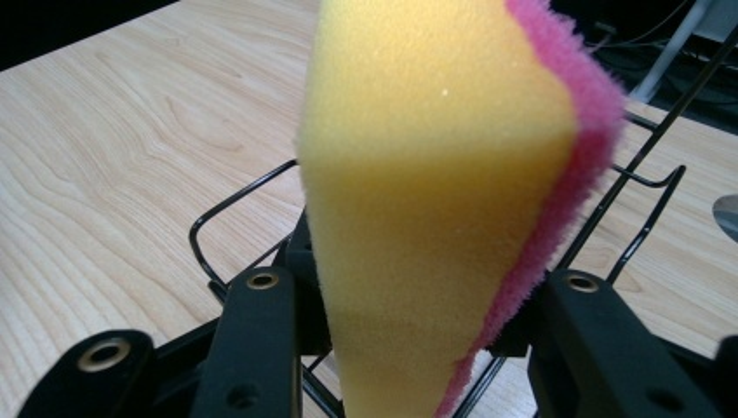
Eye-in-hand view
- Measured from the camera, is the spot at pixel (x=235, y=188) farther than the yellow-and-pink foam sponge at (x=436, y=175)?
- Yes
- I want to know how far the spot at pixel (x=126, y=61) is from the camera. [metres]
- 0.350 m
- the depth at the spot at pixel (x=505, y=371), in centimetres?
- 17.7 cm
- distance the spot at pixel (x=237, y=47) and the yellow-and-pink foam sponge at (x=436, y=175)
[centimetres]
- 38.3 cm
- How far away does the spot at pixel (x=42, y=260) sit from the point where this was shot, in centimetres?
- 21.7 cm
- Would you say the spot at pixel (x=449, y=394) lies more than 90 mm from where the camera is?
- No
